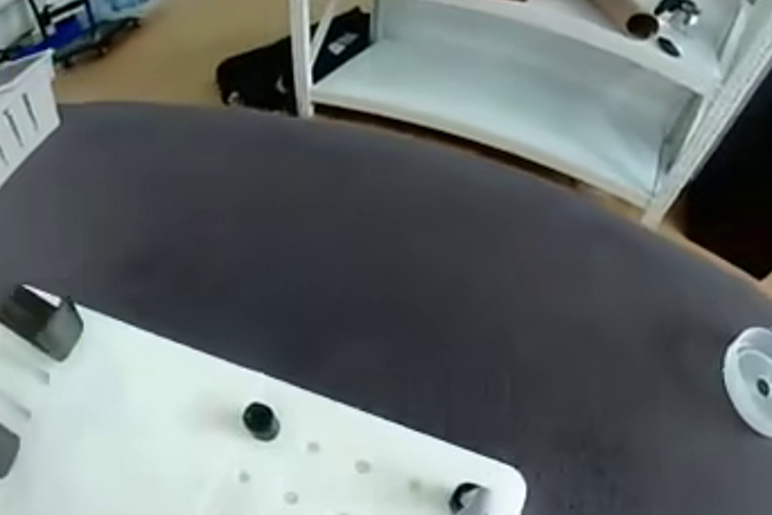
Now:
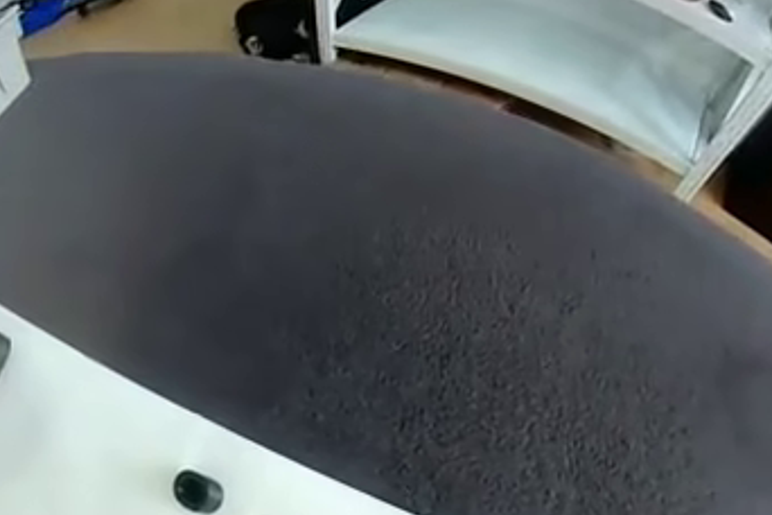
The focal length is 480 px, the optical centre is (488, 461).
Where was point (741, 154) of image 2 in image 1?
[698, 182]
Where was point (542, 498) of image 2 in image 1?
[523, 427]
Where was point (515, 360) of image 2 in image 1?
[497, 332]
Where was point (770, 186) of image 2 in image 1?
[729, 210]
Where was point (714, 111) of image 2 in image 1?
[671, 145]
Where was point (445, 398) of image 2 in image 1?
[447, 358]
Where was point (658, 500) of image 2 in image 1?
[615, 430]
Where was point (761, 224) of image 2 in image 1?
[723, 249]
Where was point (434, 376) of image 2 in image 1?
[438, 343]
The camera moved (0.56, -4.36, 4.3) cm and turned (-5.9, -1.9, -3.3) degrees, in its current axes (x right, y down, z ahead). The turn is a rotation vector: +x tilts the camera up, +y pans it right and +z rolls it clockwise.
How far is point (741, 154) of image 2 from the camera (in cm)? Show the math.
Match in image 1: (698, 182)
Lens distortion: too large to triangulate
Estimated depth ≈ 114.7 cm
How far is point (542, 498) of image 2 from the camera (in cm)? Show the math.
Match in image 1: (523, 427)
Lens distortion: small
With the camera's turn undone = (523, 427) rotated by (5.9, 1.9, 3.3) degrees = (543, 379)
Disparity in y = 379 - 498 = -119 px
Pixels from centre = 379 - 461 = -82 px
Depth = (focal length × move down - pixels from centre × move ahead) / disparity = (480 × (-4.36) - (-82) × 4.3) / (-119) = (-2092.8 - (-352.6)) / (-119) = -1740.2 / (-119) = 14.6 cm
